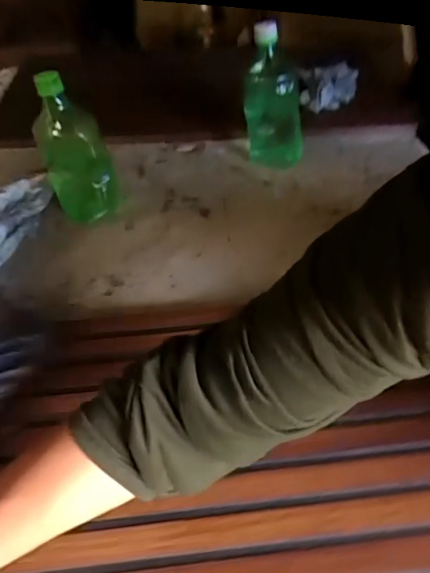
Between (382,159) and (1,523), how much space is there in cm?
71.6

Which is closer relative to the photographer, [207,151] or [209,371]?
[209,371]

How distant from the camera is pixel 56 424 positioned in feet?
1.400

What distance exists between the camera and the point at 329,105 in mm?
840

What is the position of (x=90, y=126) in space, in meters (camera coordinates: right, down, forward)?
(-0.178, -0.229, 0.630)

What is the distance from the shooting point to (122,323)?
0.494m

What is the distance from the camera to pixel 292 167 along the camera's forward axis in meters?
0.757

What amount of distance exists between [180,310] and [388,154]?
483mm

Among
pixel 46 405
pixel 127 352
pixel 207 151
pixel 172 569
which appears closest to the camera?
pixel 172 569

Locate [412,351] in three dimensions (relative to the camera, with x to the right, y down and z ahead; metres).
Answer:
(0.092, 0.030, 0.206)

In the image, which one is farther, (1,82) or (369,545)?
(1,82)

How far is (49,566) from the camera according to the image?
0.343 meters

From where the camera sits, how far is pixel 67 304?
52.7cm

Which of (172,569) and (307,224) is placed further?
(307,224)

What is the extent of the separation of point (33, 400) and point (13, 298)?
163mm

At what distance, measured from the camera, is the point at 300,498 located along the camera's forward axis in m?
0.375

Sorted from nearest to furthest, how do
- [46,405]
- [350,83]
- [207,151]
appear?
[46,405] < [207,151] < [350,83]

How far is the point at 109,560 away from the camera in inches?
13.63

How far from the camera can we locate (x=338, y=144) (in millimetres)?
763

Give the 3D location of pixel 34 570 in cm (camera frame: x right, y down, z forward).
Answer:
(-14.0, 22.0, 34.1)

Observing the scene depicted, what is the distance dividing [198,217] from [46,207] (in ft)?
0.714

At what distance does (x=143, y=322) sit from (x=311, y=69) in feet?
2.207

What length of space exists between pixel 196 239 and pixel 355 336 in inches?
16.11
